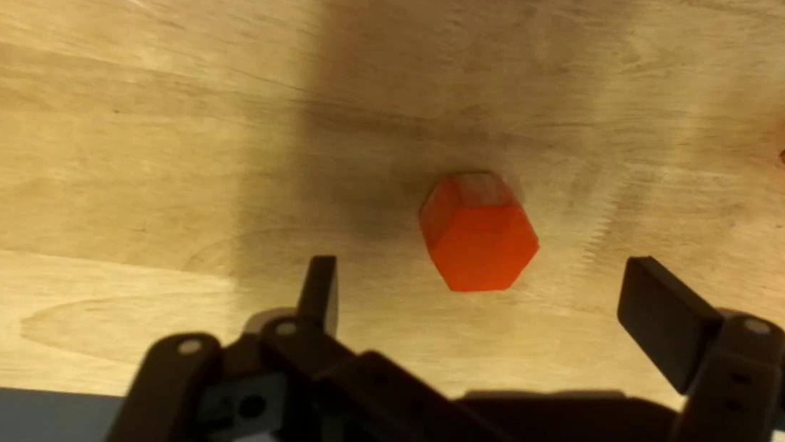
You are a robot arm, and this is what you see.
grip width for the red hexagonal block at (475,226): 3.4 cm
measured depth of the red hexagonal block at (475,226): 17.5 cm
